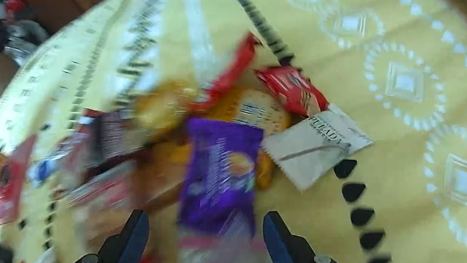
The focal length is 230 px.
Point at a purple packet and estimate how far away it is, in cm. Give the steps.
Pixel: (217, 191)
Opposite edges: (215, 234), (227, 122)
Apparent size = √((227 − 215)² + (234 − 122)²) = 113 px
Real size ≈ 7.4 cm
Depth = focal length × real size ÷ apparent size = 230 × 7.4 ÷ 113 = 15.1 cm
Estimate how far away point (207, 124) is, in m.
0.16
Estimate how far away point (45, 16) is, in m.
1.71
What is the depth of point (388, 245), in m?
0.10
